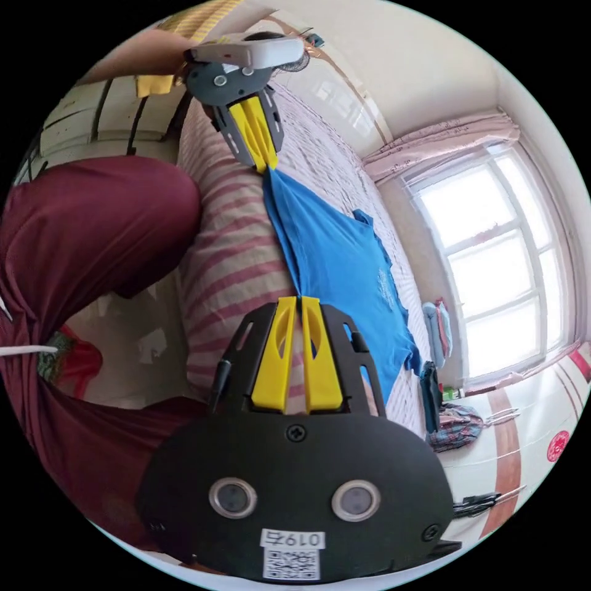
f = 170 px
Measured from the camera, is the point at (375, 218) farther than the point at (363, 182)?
No.
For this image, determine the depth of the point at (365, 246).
62 cm.
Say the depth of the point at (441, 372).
202 cm.
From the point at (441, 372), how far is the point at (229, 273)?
316 cm.
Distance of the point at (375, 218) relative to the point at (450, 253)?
204 cm.
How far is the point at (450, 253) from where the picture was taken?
204 cm.
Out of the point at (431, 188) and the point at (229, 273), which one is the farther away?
The point at (431, 188).
